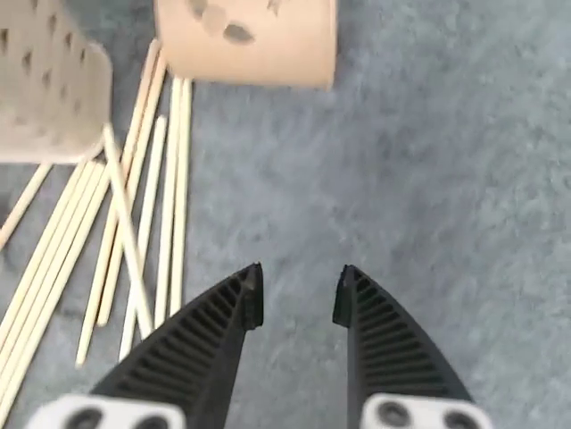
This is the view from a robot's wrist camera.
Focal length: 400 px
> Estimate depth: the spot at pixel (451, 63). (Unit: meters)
0.266
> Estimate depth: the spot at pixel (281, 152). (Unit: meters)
0.254
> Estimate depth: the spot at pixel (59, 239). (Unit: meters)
0.238
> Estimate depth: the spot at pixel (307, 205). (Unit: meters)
0.253
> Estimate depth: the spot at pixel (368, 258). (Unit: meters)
0.255
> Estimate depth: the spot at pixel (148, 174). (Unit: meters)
0.247
